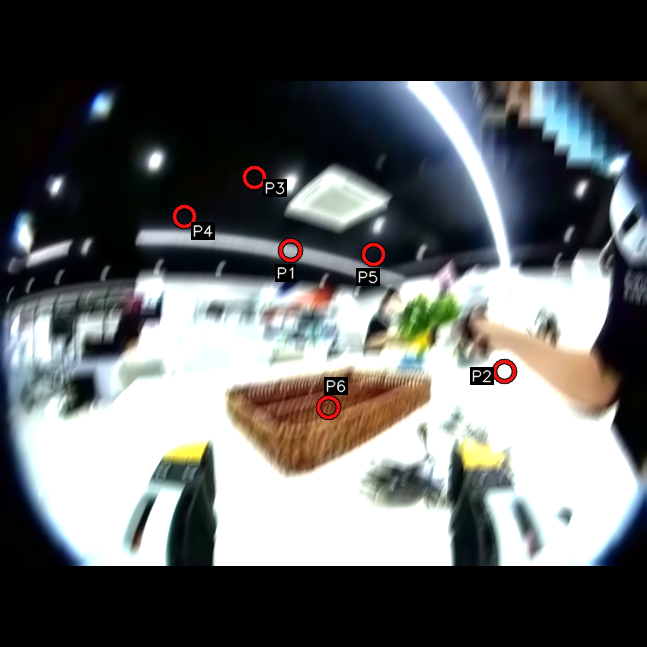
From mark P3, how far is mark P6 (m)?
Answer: 2.50
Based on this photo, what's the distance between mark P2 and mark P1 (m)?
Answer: 3.84
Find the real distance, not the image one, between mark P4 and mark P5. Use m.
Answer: 3.50
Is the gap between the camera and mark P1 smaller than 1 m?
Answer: No.
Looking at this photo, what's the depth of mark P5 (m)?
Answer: 4.03
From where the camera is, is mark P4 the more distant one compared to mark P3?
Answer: Yes.
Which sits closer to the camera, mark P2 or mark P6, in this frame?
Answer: mark P6
